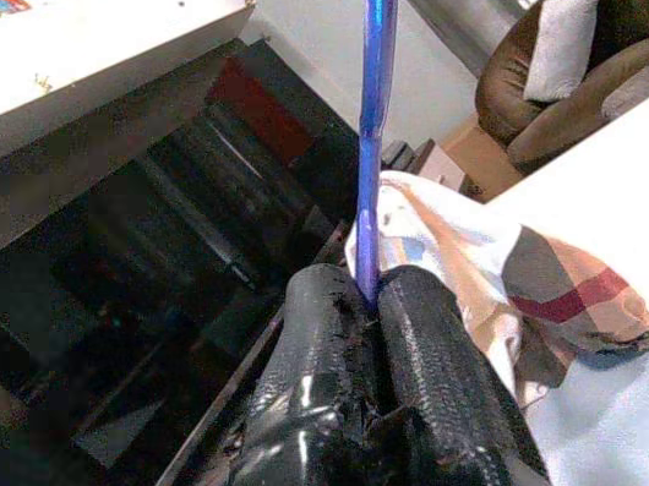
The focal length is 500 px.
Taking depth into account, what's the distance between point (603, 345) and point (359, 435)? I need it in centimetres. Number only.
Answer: 31.5
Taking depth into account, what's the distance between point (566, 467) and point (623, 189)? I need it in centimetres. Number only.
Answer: 30.3
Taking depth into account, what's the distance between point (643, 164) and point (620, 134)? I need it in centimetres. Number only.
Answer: 10.8
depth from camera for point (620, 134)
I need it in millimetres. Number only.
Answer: 580
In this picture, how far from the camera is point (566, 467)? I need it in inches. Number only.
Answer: 11.8
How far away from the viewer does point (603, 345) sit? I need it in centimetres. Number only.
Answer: 31.9
